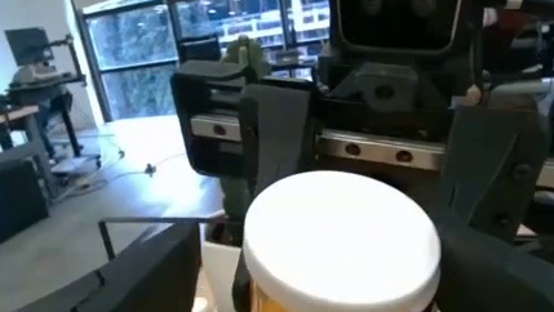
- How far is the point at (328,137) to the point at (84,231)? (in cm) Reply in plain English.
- As the crow flies, the point at (328,137) to the point at (84,231) is 319.9 cm.
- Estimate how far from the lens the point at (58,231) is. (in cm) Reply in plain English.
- The distance from the camera to the point at (58,231) is 301.9 cm.
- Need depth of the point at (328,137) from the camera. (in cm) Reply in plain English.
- From the lens, the point at (328,137) is about 17.3 cm away.
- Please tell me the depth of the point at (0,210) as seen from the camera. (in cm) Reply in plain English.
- The point at (0,210) is at a depth of 297.2 cm.
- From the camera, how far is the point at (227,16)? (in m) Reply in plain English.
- The point at (227,16) sits 4.670 m from the camera.
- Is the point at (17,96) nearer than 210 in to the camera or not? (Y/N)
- Y
